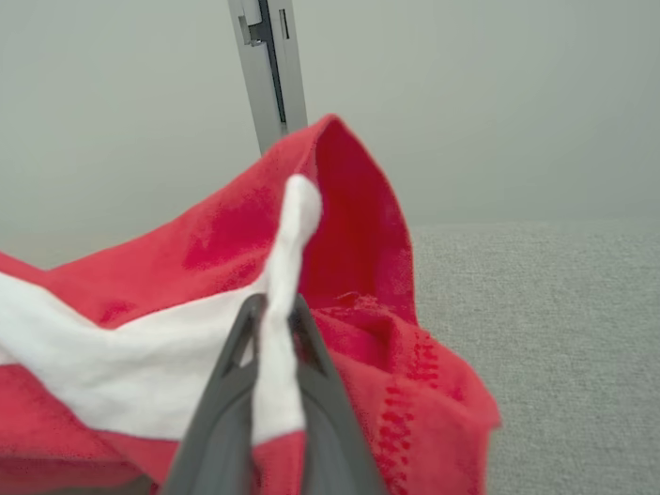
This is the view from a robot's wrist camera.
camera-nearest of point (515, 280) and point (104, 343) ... point (104, 343)
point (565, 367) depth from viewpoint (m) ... 0.231
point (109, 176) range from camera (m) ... 0.739
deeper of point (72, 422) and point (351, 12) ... point (351, 12)
